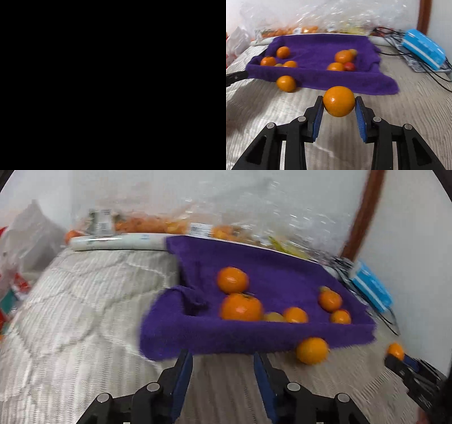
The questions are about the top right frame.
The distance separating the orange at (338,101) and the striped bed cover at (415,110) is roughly 0.158 meters.
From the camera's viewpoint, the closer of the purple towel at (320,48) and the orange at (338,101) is the orange.
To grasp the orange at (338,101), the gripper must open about 0.033 meters.
